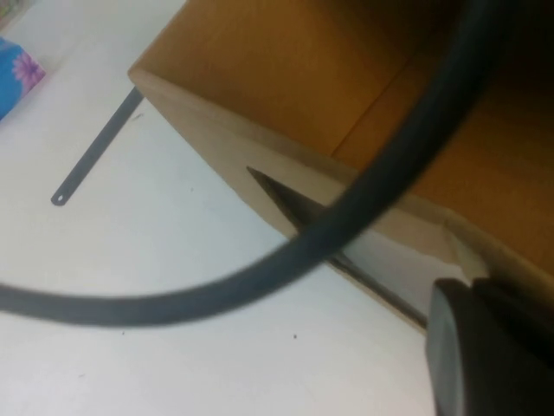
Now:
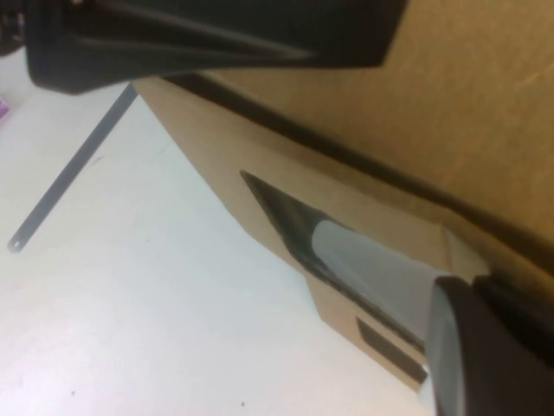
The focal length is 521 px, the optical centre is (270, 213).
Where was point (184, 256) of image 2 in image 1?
[229, 203]
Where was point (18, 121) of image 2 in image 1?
[56, 85]
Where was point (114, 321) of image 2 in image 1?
[162, 264]
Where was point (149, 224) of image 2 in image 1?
[192, 175]
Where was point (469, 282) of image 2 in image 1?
on the gripper
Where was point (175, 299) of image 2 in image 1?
[221, 242]
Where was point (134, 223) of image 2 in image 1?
[177, 174]
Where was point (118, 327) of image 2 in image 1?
[165, 269]
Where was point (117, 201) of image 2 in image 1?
[159, 155]
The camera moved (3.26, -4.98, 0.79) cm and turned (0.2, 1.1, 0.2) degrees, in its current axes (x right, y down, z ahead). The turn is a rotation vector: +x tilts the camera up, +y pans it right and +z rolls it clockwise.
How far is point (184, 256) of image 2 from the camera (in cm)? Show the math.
In image 1: (229, 203)
Lens distortion: small
With the camera's turn undone = (229, 203) rotated by (-0.2, -1.1, -0.2) degrees = (219, 205)
Parallax in y = 205 - 256 = -51 px
Pixels from centre = 205 - 213 = -8 px
Depth = (focal length * move down - pixels from centre * move ahead) / parallax = (521 * (-4.98) - (-8) * 0.79) / (-51) = (-2594.58 - (-6.32)) / (-51) = -2588.26 / (-51) = 50.8 cm
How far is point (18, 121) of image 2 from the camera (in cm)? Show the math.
In image 1: (56, 85)
Lens distortion: small
With the camera's turn undone = (56, 85) rotated by (-0.2, -1.1, -0.2) degrees = (44, 87)
Parallax in y = 87 - 121 = -34 px
Pixels from centre = 87 - 213 = -126 px
Depth = (focal length * move down - pixels from centre * move ahead) / parallax = (521 * (-4.98) - (-126) * 0.79) / (-34) = (-2594.58 - (-99.54)) / (-34) = -2495.04 / (-34) = 73.4 cm
